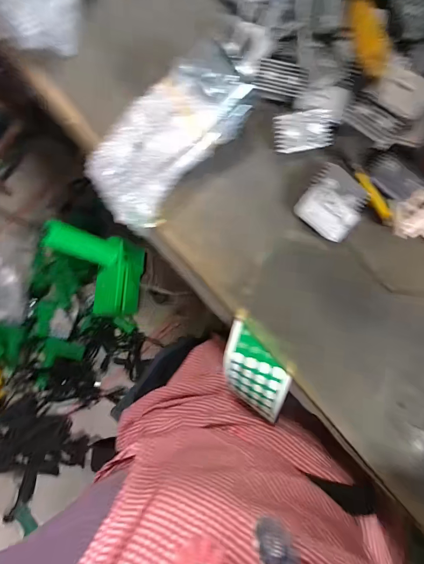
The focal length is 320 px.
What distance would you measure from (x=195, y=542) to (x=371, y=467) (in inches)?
6.60

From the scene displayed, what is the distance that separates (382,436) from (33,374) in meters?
1.043

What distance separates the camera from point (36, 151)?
1.097 m

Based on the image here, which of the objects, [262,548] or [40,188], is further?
[40,188]

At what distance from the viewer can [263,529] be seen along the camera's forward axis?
0.700 feet

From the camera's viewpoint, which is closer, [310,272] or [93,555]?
[93,555]

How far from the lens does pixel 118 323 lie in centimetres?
104.9

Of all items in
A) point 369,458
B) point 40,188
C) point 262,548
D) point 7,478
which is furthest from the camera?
point 40,188

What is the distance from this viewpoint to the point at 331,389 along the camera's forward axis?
0.285 m

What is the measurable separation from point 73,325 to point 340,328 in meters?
0.919

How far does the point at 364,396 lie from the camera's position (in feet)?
0.937

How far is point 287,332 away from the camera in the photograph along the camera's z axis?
0.296 meters

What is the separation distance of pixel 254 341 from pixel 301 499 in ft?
0.470

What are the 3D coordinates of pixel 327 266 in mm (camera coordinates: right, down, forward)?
(108, -15, 297)

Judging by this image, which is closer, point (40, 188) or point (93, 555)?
point (93, 555)

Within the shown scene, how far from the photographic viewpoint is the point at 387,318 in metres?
0.292

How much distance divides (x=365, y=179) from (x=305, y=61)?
120mm

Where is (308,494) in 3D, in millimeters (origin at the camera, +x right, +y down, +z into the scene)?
(88, 196, 294)

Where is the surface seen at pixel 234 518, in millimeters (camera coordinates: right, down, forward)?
(15, 157, 212)

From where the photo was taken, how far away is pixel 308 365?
0.951ft

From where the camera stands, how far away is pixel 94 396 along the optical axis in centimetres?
103.2

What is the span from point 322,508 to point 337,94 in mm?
377

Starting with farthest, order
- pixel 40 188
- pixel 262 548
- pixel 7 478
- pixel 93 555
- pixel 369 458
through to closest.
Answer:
pixel 40 188
pixel 7 478
pixel 369 458
pixel 262 548
pixel 93 555
